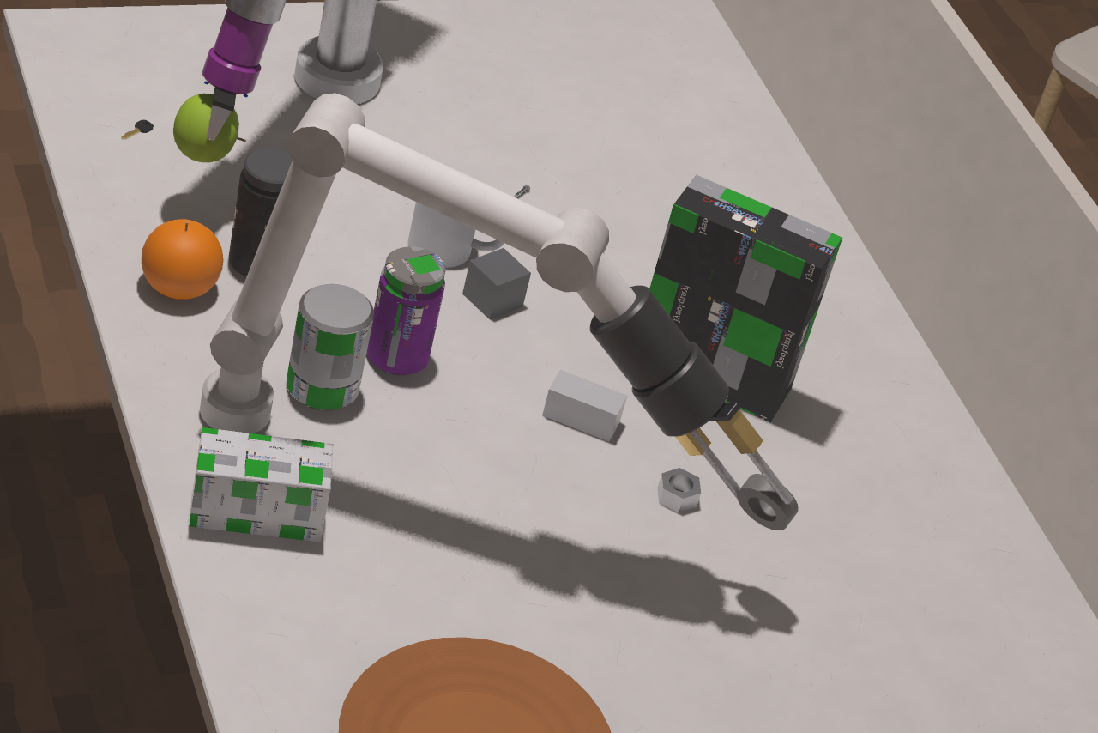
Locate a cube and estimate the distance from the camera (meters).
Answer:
[496,283], 2.696 meters

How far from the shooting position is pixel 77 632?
3.27 m

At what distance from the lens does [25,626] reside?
3.26m

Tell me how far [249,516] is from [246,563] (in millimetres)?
45

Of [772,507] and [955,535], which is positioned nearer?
[772,507]

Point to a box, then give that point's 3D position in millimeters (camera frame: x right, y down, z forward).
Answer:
(744, 287), at (197, -79, 2603)

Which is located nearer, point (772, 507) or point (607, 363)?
point (772, 507)

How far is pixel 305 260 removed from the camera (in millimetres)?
2739

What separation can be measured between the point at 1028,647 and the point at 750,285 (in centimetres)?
45.2

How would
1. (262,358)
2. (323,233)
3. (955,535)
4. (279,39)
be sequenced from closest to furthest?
(262,358) < (955,535) < (323,233) < (279,39)

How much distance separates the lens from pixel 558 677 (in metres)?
2.34

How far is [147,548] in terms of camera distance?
3400mm

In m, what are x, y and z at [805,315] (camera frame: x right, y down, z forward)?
(0.258, -0.051, 2.590)

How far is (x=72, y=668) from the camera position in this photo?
3222 millimetres

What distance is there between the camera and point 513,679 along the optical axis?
2333 mm

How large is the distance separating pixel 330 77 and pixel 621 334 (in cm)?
76.6

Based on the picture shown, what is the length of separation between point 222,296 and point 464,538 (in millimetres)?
402

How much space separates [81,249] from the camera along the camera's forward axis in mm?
2682

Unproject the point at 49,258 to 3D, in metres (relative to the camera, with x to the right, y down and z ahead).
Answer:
(-0.738, -0.159, 3.797)
